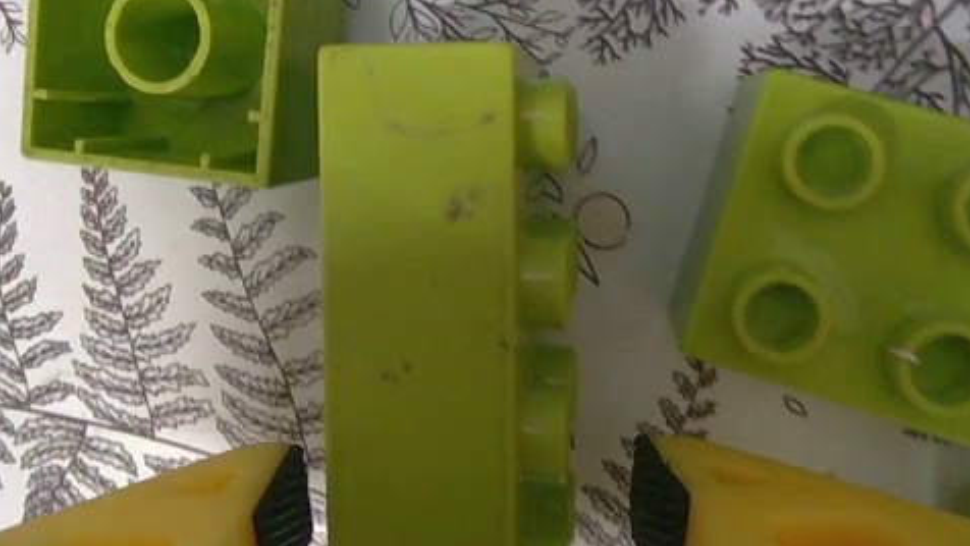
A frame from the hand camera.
If the camera were centred on the flat studded brick at [893, 286] and should pan to centre the long green brick at [424, 337], which pan direction would be an error, left or right?
right
If the long green brick at [424, 337] and the flat studded brick at [893, 286] swapped places, would the long green brick at [424, 337] end up farther left in the picture?
no
Which way should the camera pan to push the upturned square brick at [170, 41] out of the frame as quickly as possible: right or left?
right
